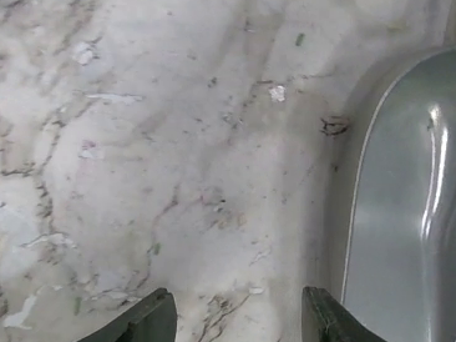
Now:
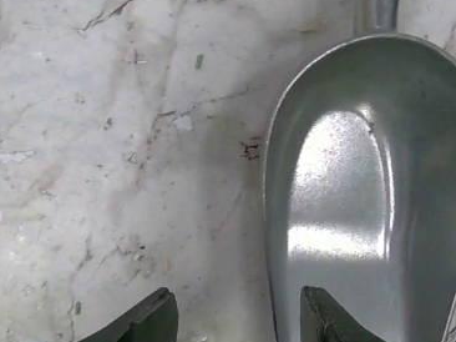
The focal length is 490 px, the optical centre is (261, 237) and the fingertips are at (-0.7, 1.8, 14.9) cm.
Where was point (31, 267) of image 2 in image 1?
[122, 205]
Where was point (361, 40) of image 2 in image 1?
out of view
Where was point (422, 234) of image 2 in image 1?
out of view
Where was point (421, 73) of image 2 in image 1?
out of view
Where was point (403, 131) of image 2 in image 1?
out of view
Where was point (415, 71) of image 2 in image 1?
out of view
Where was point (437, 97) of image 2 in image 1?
out of view
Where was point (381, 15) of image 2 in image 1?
out of view
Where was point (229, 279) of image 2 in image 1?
[290, 240]
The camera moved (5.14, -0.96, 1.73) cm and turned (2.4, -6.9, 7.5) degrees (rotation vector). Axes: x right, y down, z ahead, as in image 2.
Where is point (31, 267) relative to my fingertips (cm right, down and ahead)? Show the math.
In image 1: (122, 205)
Lens distortion: small
Without the rotation = (122, 205) rotated by (-2.4, 6.9, -7.5) degrees = (182, 240)
Shift in x = 182 - 31 = 151 px
Pixels from centre = 182 - 261 = -79 px
Depth = (focal length × move right - pixels from centre × move ahead) / shift = (490 × 5.14 - (-79) × 1.73) / 151 = (2518.6 - (-136.67)) / 151 = 2655.27 / 151 = 17.6 cm
Right of the camera = (x - centre x) × depth / focal length = (31 - 261) × 17.6 / 490 = -8.3 cm
Down from the camera = (y - centre y) × depth / focal length = (267 - 237) × 17.6 / 490 = 1.1 cm
From the fingertips = (right, down, depth) - fingertips = (-8.3, 1.1, 17.6) - (-0.7, 1.8, 14.9) = (-7.6, -0.7, 2.7) cm
Between the fingers? no
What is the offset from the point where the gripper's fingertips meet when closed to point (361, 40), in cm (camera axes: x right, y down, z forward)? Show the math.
In image 1: out of view, so can't triangulate
Depth ≈ 14.8 cm
Right of the camera = (x - centre x) × depth / focal length = (361 - 261) × 14.8 / 490 = 3.0 cm
Down from the camera = (y - centre y) × depth / focal length = (40 - 237) × 14.8 / 490 = -6.0 cm
From the fingertips = (right, down, depth) - fingertips = (3.0, -6.0, 14.8) - (-0.7, 1.8, 14.9) = (3.7, -7.8, -0.1) cm
Between the fingers? no
